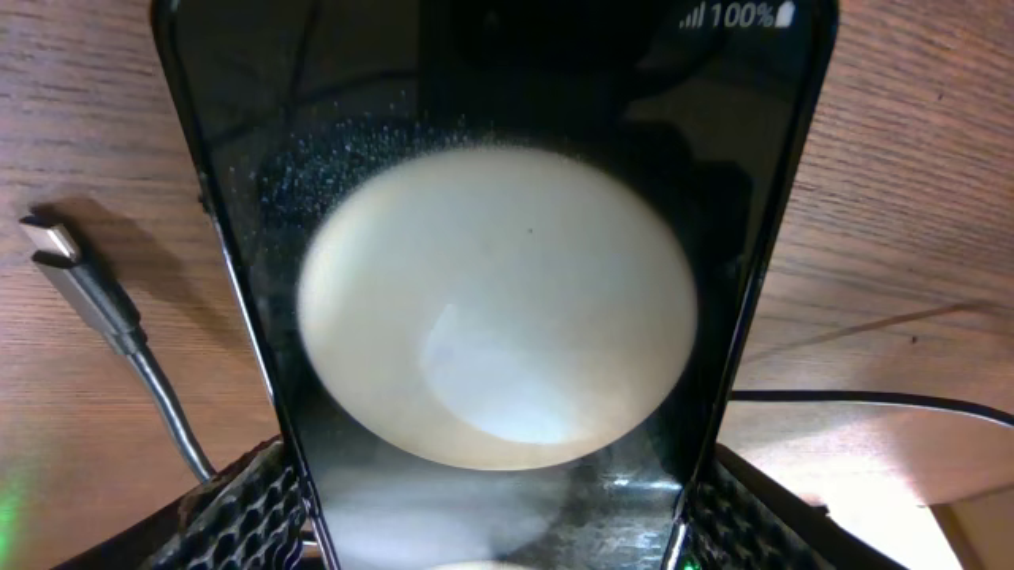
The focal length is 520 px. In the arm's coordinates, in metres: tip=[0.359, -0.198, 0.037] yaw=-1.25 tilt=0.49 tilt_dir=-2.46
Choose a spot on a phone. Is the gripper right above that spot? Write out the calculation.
Phone: at (663, 89)
Spot straight below the gripper: (503, 467)
Error right in the picture ≈ 0.023 m
Error up in the picture ≈ 0.063 m
Picture right, in the arm's axes = (cos(yaw), sin(yaw)) = (cos(-1.25), sin(-1.25)) = (0.315, -0.949)
Picture up, in the arm's axes = (-sin(yaw), cos(yaw)) = (0.949, 0.315)
Move = error right × picture right + error up × picture up = 0.023 × (0.315, -0.949) + 0.063 × (0.949, 0.315) = (0.067, -0.002) m
Goal = tip + move = (0.359, -0.198) + (0.067, -0.002) = (0.426, -0.200) m
Length of the move = √(0.067² + (-0.002)²) = 0.067 m
Lined up (within 0.02 m)? 0.067 ≥ 0.02, so no
